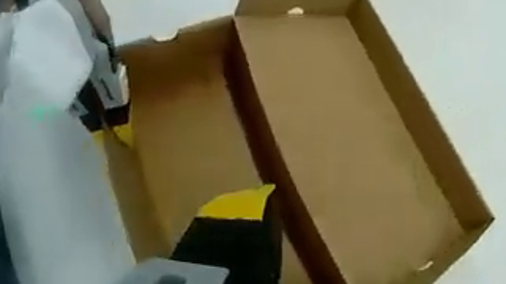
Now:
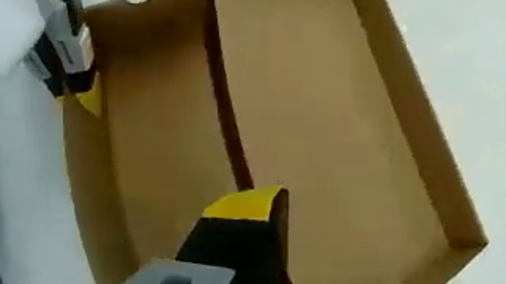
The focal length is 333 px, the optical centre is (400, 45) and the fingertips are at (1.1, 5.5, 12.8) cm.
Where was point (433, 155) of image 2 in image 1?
[439, 153]
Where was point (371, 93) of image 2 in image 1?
[380, 105]
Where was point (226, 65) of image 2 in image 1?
[258, 94]
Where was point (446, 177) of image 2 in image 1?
[453, 171]
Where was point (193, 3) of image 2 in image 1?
[216, 38]
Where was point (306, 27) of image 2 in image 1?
[318, 52]
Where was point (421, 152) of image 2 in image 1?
[429, 152]
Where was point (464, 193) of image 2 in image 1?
[470, 182]
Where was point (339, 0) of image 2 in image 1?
[341, 27]
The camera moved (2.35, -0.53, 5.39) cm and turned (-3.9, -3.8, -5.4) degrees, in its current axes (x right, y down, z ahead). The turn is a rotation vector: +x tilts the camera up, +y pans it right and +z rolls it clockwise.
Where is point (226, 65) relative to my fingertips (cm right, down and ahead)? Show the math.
In image 1: (258, 94)
Lens distortion: too large to triangulate
Depth by eye ≈ 22.7 cm
Right of the camera ≈ -13.2 cm
Down from the camera ≈ 1.5 cm
Offset = (right, down, depth) - fingertips = (-13.2, 1.5, 22.7) - (1.1, 5.5, 12.8) = (-14.3, -4.0, 9.9) cm
Would closing now pinch that exact spot? no
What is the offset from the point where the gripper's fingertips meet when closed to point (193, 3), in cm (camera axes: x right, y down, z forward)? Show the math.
In image 1: (216, 38)
Lens distortion: too large to triangulate
Depth by eye ≈ 26.6 cm
Right of the camera ≈ -19.4 cm
Down from the camera ≈ -3.9 cm
Offset = (right, down, depth) - fingertips = (-19.4, -3.9, 26.6) - (1.1, 5.5, 12.8) = (-20.5, -9.4, 13.8) cm
Would closing now pinch that exact spot? no
